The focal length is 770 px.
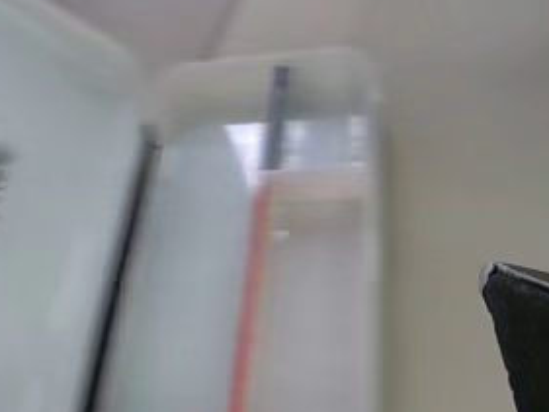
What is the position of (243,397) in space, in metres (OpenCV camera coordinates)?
(-0.010, 0.058, 0.230)

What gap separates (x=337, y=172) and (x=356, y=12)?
0.322 ft

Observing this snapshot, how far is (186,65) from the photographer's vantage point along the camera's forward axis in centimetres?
32.6

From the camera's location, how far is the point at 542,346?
0.308 feet

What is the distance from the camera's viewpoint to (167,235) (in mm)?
275

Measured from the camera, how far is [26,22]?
0.924 ft

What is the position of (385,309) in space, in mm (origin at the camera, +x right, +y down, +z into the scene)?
(33, 32, 242)

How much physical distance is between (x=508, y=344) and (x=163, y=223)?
0.191m

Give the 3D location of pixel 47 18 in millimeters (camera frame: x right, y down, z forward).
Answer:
(-86, -72, 289)

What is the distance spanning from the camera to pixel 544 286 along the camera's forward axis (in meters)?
0.094

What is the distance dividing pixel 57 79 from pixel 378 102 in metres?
0.122

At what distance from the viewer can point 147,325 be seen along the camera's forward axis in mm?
252

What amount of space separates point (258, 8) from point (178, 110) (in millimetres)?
73

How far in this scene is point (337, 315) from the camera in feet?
0.787

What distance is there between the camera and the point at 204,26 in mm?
356

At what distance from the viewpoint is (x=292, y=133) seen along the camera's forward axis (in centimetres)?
29.8
